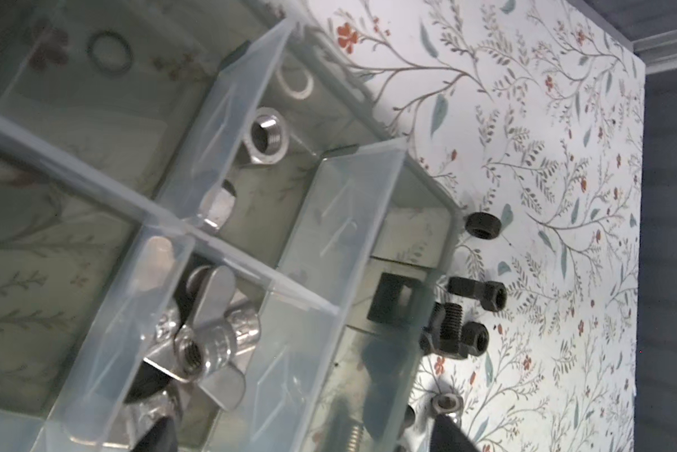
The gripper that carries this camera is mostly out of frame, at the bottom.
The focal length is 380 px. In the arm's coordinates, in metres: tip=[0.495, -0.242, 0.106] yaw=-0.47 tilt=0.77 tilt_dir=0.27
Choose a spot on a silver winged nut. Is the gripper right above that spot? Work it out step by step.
Silver winged nut: pixel (195, 346)
Spot straight below the gripper: (207, 371)
Error right in the picture: about -0.001 m
Error up in the picture: about 0.007 m
Picture right, in the arm's axes = (cos(yaw), sin(yaw)) = (cos(-0.47), sin(-0.47)) = (0.892, -0.453)
Picture up, in the arm's axes = (-sin(yaw), cos(yaw)) = (0.453, 0.892)
Move = error right * picture right + error up * picture up = -0.001 * (0.892, -0.453) + 0.007 * (0.453, 0.892) = (0.002, 0.007) m
Goal = tip + move = (0.495, -0.242) + (0.002, 0.007) = (0.497, -0.235) m
Length of the move = sqrt(0.002^2 + 0.007^2) = 0.007 m
Lined up (within 0.02 m)? 0.007 < 0.02, so yes
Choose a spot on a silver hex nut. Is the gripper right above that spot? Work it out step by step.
Silver hex nut: pixel (266, 134)
Spot straight below the gripper: (207, 371)
Error right in the picture: about 0.036 m
Error up in the picture: about 0.090 m
Picture right, in the arm's axes = (cos(yaw), sin(yaw)) = (cos(-0.47), sin(-0.47)) = (0.892, -0.453)
Picture up, in the arm's axes = (-sin(yaw), cos(yaw)) = (0.453, 0.892)
Move = error right * picture right + error up * picture up = 0.036 * (0.892, -0.453) + 0.090 * (0.453, 0.892) = (0.073, 0.064) m
Goal = tip + move = (0.495, -0.242) + (0.073, 0.064) = (0.568, -0.178) m
Length of the move = sqrt(0.073^2 + 0.064^2) = 0.097 m
Lined up (within 0.02 m)? 0.097 >= 0.02, so no
